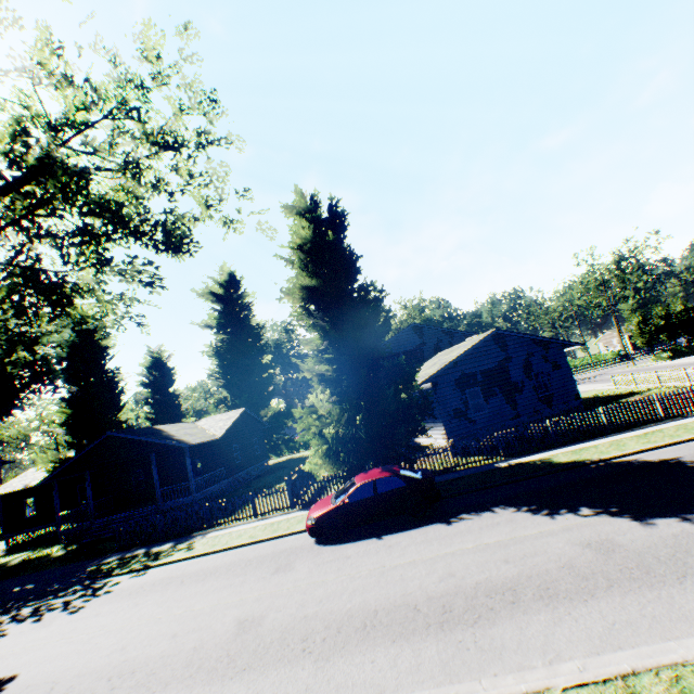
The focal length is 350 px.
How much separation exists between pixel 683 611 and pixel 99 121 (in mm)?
15334

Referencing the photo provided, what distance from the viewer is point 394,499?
11984 millimetres

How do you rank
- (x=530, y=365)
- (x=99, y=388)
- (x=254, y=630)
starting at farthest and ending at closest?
1. (x=99, y=388)
2. (x=530, y=365)
3. (x=254, y=630)

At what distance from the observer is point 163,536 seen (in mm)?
17609

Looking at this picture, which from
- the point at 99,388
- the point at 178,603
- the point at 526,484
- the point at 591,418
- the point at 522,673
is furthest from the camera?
the point at 99,388

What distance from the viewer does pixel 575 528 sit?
27.8ft

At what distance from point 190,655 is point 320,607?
2829 millimetres

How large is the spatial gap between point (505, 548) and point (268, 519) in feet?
37.3

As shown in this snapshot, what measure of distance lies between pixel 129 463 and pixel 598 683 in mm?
33541

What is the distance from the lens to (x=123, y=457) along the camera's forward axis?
24.4 metres

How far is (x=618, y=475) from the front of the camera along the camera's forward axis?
11.1 m

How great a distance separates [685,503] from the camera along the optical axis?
833 centimetres

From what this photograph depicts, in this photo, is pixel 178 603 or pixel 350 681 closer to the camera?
pixel 350 681

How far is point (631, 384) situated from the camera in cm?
2834

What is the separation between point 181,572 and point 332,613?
7936 millimetres

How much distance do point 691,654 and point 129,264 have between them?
11.3m

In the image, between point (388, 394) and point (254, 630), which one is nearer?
point (254, 630)

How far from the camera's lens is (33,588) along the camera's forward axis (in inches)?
597

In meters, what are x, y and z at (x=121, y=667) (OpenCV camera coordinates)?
(-4.89, 6.96, 7.54)

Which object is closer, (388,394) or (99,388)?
(388,394)

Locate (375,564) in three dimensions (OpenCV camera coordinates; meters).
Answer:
(0.77, 5.82, 9.29)

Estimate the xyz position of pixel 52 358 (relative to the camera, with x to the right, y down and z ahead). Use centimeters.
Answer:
(-2480, 96, 2923)

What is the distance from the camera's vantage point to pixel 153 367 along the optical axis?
142 feet
